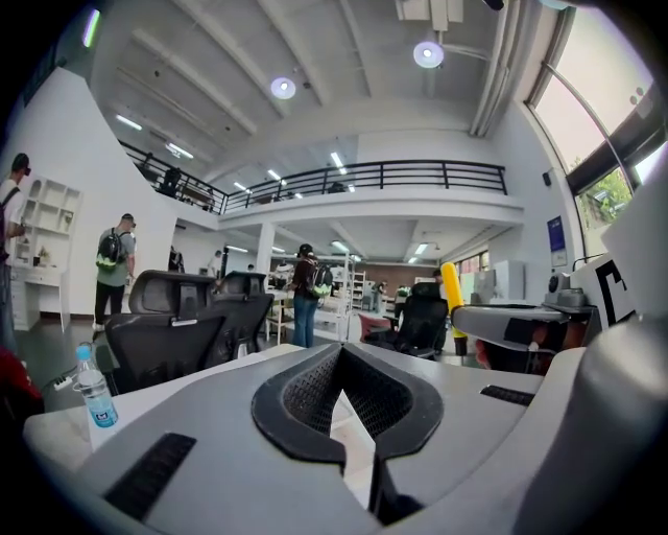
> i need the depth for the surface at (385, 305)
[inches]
Approximately 220.2 inches.
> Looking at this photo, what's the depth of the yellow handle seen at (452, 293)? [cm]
14.5 centimetres, roughly.
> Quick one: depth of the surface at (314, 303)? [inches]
It's 82.2 inches away.
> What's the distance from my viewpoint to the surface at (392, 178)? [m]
I'd say 2.854 metres.
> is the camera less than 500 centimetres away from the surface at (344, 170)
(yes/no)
yes
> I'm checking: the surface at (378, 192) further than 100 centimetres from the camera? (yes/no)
yes
